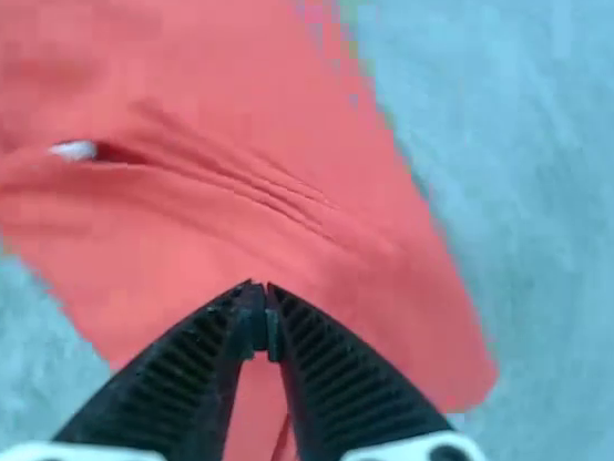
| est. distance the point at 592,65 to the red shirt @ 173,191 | 6.2 in |
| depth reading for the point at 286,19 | 6.6 in |
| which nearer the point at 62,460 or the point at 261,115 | the point at 62,460 |
